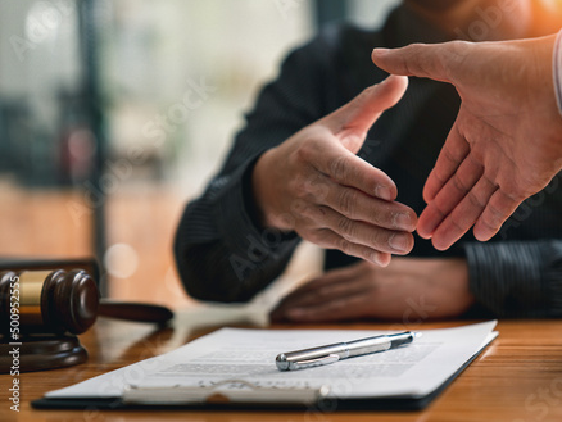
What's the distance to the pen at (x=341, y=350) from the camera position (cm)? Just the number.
73.2

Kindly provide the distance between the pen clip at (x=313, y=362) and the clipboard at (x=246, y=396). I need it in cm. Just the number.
9.4

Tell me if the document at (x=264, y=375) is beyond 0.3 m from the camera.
Yes

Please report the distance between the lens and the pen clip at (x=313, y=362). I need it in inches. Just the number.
28.1

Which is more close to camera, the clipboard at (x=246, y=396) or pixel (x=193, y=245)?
clipboard at (x=246, y=396)

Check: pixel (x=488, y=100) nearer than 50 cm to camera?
No

